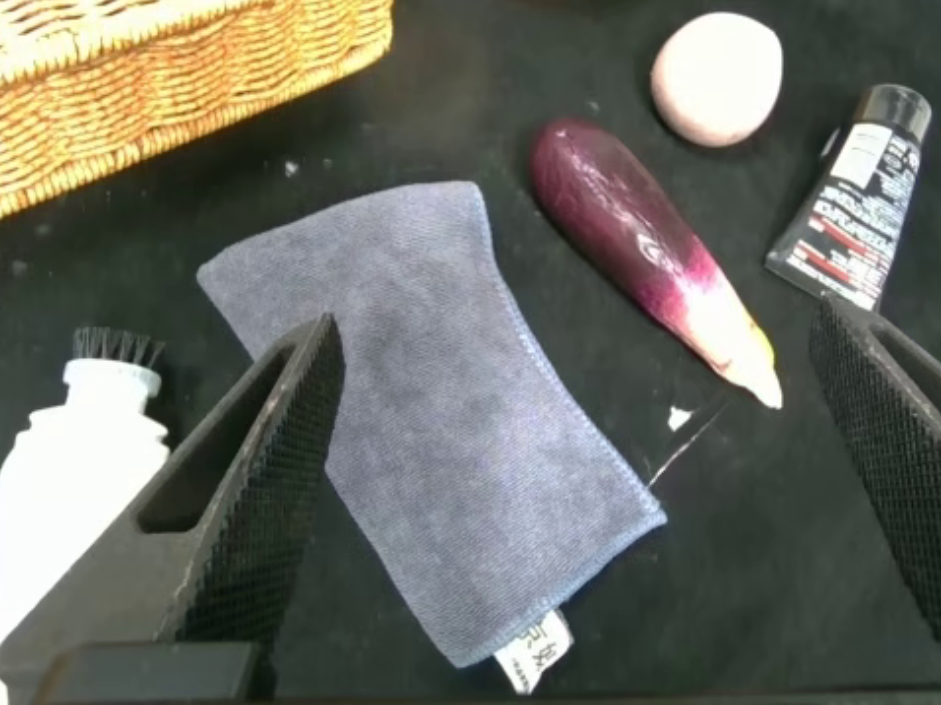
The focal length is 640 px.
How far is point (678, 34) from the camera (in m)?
0.329
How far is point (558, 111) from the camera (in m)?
0.328
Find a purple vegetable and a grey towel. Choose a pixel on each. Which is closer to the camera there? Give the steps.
Purple vegetable: at (601, 195), depth ≈ 28.0 cm
Grey towel: at (495, 497), depth ≈ 23.0 cm
Comparison: 23.0 < 28.0
Closer to the camera: grey towel
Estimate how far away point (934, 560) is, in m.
0.087
